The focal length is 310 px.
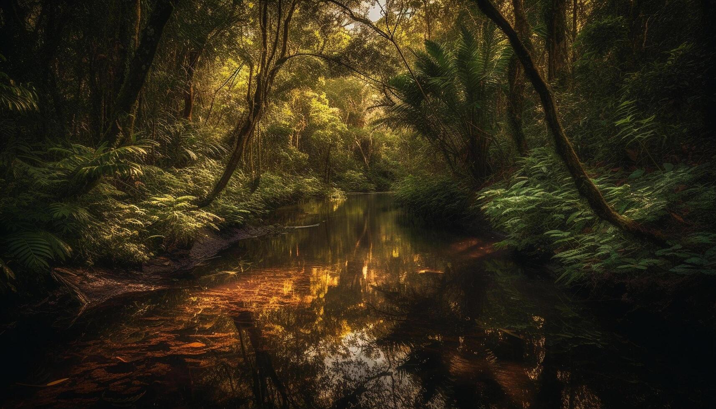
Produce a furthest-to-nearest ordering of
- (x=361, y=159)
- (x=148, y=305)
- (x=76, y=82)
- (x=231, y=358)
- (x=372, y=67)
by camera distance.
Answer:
(x=361, y=159)
(x=372, y=67)
(x=76, y=82)
(x=148, y=305)
(x=231, y=358)

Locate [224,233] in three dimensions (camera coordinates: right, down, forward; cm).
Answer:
(-306, 65, 709)

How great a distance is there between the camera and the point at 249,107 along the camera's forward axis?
6805mm

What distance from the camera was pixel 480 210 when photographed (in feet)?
25.5

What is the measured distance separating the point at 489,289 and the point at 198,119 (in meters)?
9.68

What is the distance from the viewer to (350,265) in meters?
5.18

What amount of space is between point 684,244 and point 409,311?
2.48 meters

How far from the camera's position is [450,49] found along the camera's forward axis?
389 inches

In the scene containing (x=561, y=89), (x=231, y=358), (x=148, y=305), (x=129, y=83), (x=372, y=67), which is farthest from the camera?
(x=372, y=67)

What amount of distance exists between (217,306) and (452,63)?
25.2ft

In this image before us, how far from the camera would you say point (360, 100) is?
28.8 metres

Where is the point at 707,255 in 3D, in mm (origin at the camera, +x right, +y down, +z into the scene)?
(2695, 391, 2389)

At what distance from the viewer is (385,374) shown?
2191 millimetres

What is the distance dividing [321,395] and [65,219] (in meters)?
2.95

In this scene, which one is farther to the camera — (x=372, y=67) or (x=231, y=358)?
(x=372, y=67)

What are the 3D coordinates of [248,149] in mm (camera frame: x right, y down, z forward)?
(-3592, -1817, 10172)

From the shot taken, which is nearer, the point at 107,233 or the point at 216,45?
the point at 107,233

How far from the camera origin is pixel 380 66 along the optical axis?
28.2 ft

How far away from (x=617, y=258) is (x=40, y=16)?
743 cm

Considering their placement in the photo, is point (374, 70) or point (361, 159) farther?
point (361, 159)

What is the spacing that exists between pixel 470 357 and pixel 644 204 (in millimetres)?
2684

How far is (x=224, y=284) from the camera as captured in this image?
4.04 meters

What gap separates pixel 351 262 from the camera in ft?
17.7
